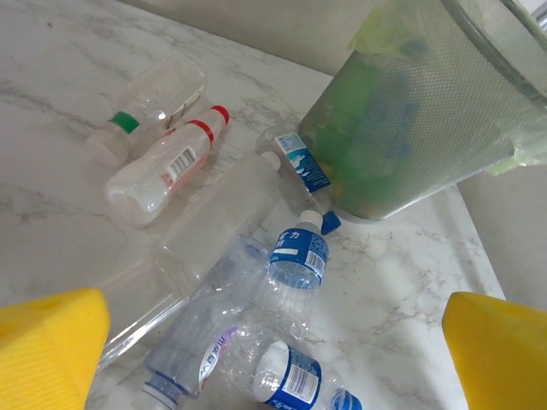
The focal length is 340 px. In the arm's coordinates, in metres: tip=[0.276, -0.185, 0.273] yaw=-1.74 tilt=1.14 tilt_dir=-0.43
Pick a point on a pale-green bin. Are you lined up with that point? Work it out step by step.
Pale-green bin: at (427, 111)
Where the gripper would land if lowered vertically: (127, 371)
Gap right in the picture ~ 0.201 m
Gap up in the picture ~ 0.234 m
Picture right, in the arm's axes = (cos(yaw), sin(yaw)) = (cos(-1.74), sin(-1.74)) = (-0.168, -0.986)
Picture up, in the arm's axes = (-sin(yaw), cos(yaw)) = (0.986, -0.168)
Move = gap right * picture right + gap up * picture up = 0.201 * (-0.168, -0.986) + 0.234 * (0.986, -0.168) = (0.197, -0.237) m
New position = tip + move = (0.276, -0.185) + (0.197, -0.237) = (0.473, -0.422) m
Length of the move = sqrt(0.197**2 + (-0.237)**2) = 0.308 m
Lined up (within 0.02 m)? 0.308 >= 0.02, so no
